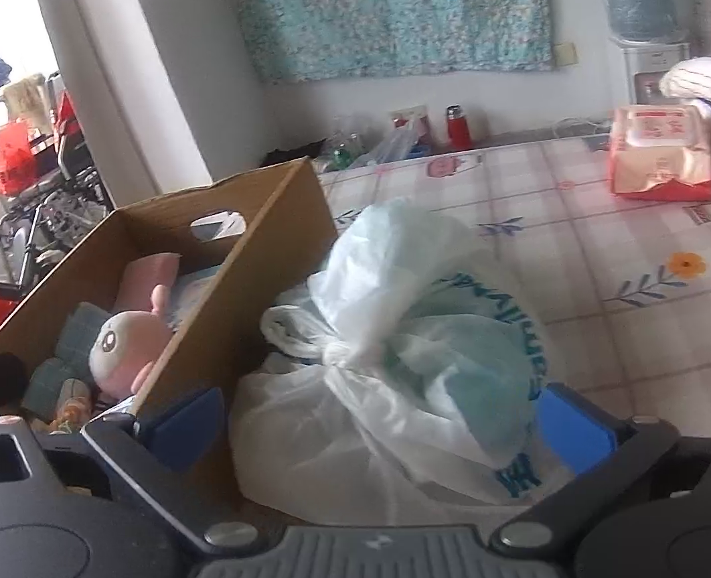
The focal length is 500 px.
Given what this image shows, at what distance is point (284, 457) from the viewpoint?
256 millimetres

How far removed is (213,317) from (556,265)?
28.6 centimetres

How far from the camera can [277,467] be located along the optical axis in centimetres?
25.7

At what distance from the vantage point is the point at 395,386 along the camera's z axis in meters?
0.249

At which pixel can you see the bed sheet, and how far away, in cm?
(673, 278), 34.4 cm

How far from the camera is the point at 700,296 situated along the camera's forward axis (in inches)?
12.49

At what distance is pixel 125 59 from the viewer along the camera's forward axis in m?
1.472

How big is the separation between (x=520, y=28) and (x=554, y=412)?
186.4 centimetres

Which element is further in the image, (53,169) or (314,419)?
(53,169)

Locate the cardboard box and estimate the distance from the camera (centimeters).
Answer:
[245,271], 36.3 centimeters

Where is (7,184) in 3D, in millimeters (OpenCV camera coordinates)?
(-1488, -427, 1726)

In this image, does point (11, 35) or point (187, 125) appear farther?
point (11, 35)

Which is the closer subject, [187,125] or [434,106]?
[187,125]

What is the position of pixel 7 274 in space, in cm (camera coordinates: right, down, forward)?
(-164.8, -5.4, 195.0)

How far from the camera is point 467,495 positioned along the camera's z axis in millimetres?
239

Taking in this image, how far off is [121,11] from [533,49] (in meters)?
1.473

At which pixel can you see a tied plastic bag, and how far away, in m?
(406, 358), 0.263 m

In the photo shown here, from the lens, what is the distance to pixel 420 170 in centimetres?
66.9

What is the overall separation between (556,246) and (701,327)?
0.545ft

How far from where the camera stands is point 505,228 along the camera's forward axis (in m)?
0.488
